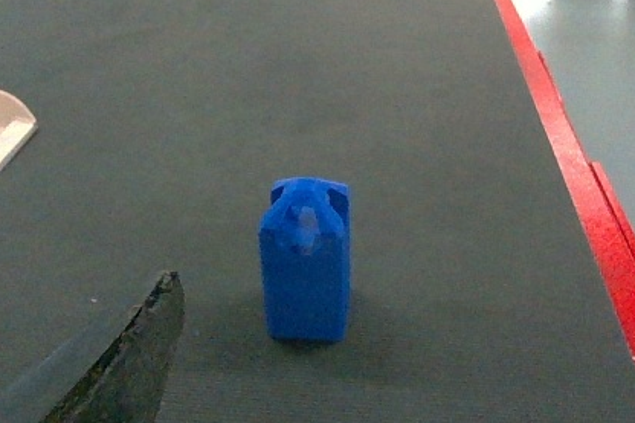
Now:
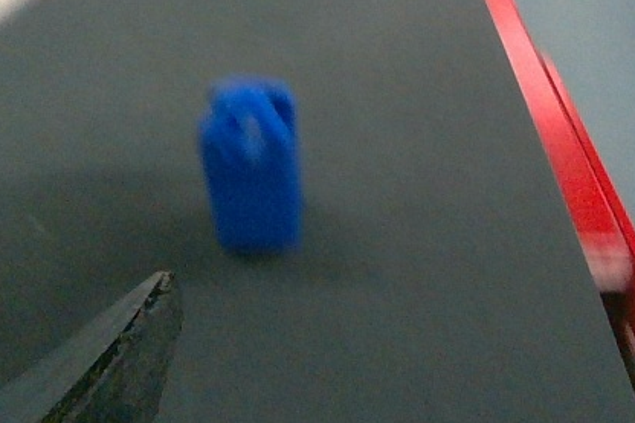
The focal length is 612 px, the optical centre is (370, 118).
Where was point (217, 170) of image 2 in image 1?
[274, 263]
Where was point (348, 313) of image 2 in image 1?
[394, 415]
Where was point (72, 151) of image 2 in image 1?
[132, 233]
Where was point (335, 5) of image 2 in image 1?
[385, 97]
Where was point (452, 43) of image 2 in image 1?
[499, 140]
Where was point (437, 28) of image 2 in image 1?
[484, 124]
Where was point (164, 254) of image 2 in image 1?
[215, 341]
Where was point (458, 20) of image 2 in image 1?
[505, 117]
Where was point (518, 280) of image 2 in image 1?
[567, 390]
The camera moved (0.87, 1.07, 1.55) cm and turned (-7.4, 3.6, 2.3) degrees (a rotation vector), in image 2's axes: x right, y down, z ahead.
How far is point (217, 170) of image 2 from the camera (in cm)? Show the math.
In image 1: (274, 263)
Lens distortion: small
Without the rotation = (274, 263) rotated by (7.4, -3.6, -2.3) degrees = (241, 187)
Shift in x = 241 - 217 = 24 px
Pixels from centre = 241 - 370 = -129 px
Depth = (focal length * move right - pixels from centre * move ahead) / shift = (612 * 0.87 - (-129) * 1.55) / 24 = (532.44 - (-199.95)) / 24 = 732.39 / 24 = 30.5 cm
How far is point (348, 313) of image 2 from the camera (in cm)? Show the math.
In image 1: (394, 415)
Lens distortion: small
Without the rotation = (394, 415) rotated by (7.4, -3.6, -2.3) degrees = (365, 322)
Shift in x = 365 - 348 = 17 px
Pixels from centre = 365 - 370 = -5 px
Depth = (focal length * move right - pixels from centre * move ahead) / shift = (612 * 0.87 - (-5) * 1.55) / 17 = (532.44 - (-7.75)) / 17 = 540.19 / 17 = 31.8 cm
